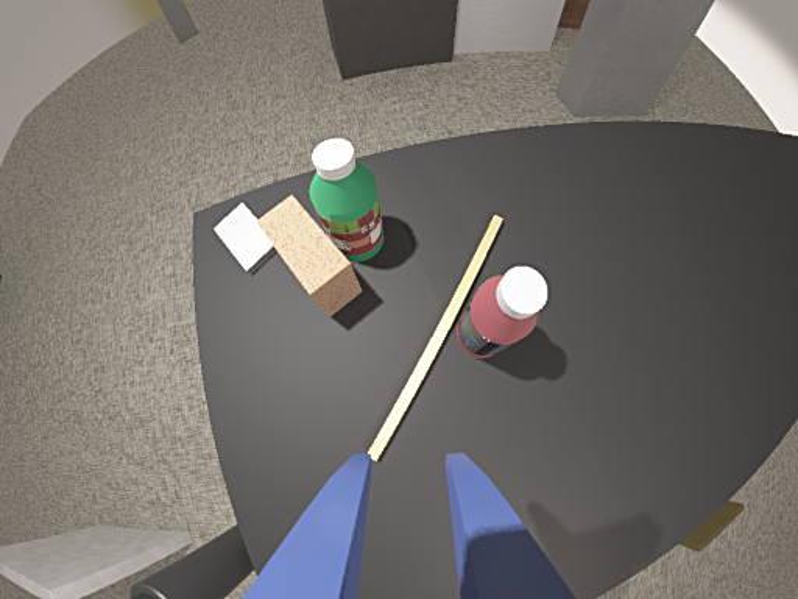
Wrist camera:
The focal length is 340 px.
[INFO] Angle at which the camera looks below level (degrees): 73°
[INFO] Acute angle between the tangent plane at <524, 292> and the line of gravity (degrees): 90°
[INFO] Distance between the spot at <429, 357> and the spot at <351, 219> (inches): 5.6 inches
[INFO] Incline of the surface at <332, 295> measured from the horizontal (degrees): 90°
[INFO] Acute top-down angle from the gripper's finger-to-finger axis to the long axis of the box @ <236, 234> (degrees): 45°
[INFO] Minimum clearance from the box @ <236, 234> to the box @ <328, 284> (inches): 0.3 inches
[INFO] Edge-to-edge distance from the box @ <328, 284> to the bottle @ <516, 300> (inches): 3.9 inches
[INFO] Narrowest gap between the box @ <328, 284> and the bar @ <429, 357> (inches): 3.3 inches
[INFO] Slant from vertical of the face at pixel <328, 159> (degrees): 89°
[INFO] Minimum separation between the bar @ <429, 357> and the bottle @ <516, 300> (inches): 0.2 inches
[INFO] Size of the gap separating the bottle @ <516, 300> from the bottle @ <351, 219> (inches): 4.3 inches
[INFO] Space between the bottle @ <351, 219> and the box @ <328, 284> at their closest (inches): 0.2 inches
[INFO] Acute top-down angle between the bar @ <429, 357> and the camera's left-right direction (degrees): 61°
